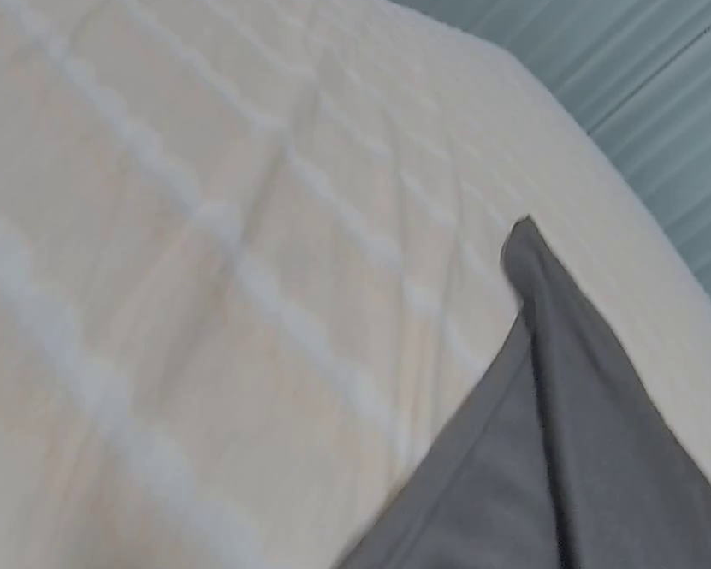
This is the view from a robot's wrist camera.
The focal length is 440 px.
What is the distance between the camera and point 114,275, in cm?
14.0cm
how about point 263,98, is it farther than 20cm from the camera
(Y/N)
Y
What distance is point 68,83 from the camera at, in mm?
183mm
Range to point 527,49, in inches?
57.2in
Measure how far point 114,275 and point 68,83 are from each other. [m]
0.113m
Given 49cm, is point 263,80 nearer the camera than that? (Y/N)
Y
